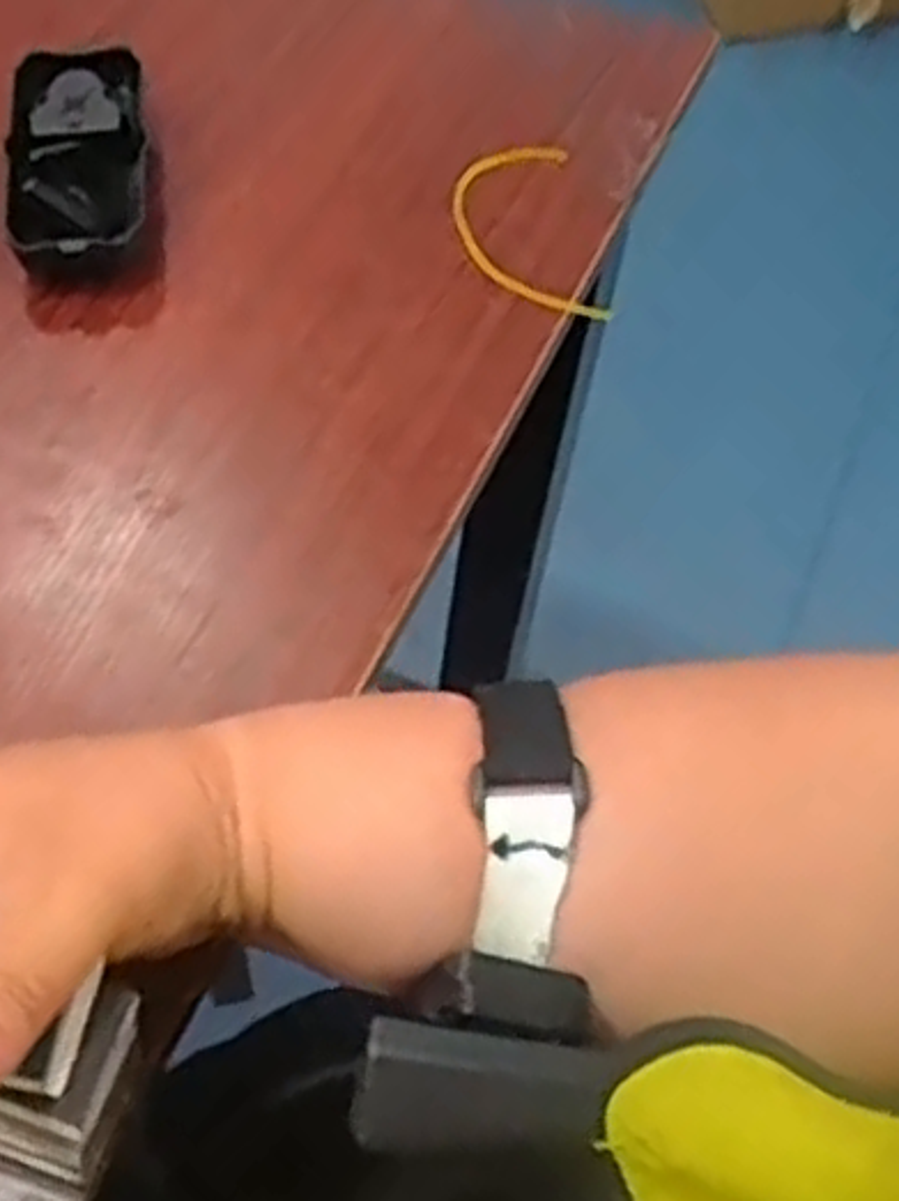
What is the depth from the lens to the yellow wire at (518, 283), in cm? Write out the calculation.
Edge pixels: (517, 146), (564, 316)
True span parallel to the image plane ≈ 7.0 cm
Span in pixels = √((564 − 517)² + (316 − 146)²) = 176 px
Focal length ≈ 1380 px
Depth = focal length × true span / span in pixels = 1380 × 7.0 / 176 = 54.9 cm
